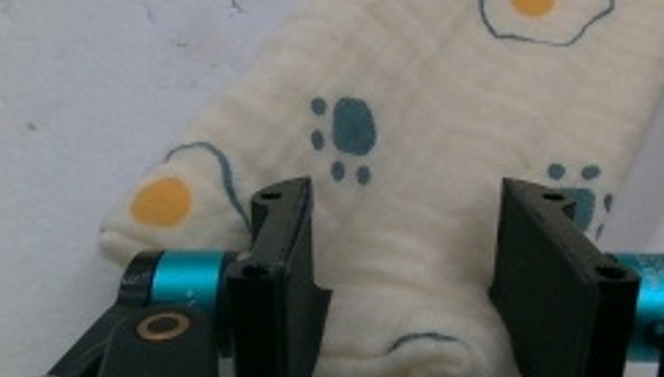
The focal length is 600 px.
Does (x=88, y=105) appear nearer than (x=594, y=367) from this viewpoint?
No

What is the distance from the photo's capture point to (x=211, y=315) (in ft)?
0.256

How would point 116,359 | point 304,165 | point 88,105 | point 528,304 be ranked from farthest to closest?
point 88,105 > point 304,165 > point 528,304 > point 116,359

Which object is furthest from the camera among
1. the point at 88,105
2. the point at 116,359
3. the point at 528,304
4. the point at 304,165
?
the point at 88,105

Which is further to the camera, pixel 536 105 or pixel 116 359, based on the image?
pixel 536 105

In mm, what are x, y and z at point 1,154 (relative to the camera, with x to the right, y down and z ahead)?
(-70, -7, 127)

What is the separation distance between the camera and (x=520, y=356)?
8.5 centimetres

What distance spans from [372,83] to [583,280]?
62mm

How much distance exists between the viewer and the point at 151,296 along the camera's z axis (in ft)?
0.259

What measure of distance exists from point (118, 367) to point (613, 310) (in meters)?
0.055

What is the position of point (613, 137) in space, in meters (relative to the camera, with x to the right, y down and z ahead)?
(0.056, -0.010, 0.117)

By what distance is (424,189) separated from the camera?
4.21 inches

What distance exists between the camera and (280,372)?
7.2 cm

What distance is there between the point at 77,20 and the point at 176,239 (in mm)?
77

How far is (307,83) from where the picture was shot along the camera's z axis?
11.5cm

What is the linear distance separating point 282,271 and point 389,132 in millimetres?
49

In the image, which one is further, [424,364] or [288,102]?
[288,102]

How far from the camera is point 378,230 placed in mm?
101

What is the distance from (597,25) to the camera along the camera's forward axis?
0.447 ft

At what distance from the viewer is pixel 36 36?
14.2cm

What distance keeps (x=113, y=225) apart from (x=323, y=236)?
0.037 m

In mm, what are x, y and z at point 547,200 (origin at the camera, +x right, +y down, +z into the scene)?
(33, 2, 90)

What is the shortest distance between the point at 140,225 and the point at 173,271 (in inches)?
0.77
